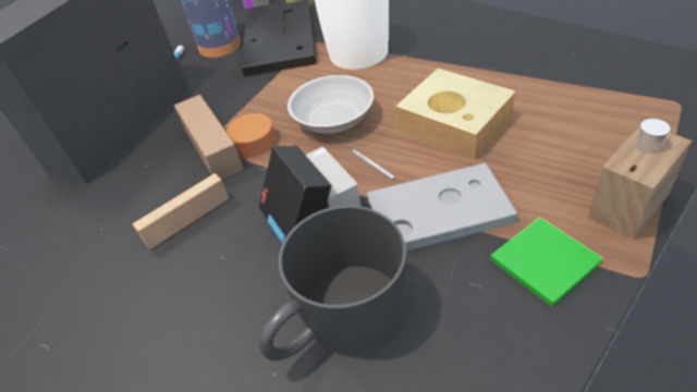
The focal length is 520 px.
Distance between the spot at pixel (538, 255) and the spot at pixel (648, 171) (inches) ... 4
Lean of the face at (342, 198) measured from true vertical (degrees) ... 1
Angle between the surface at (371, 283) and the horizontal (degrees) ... 0
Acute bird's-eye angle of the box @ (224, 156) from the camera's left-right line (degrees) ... 60
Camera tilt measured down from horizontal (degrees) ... 45
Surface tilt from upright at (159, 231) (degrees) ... 0
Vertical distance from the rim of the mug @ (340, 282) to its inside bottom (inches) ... 3
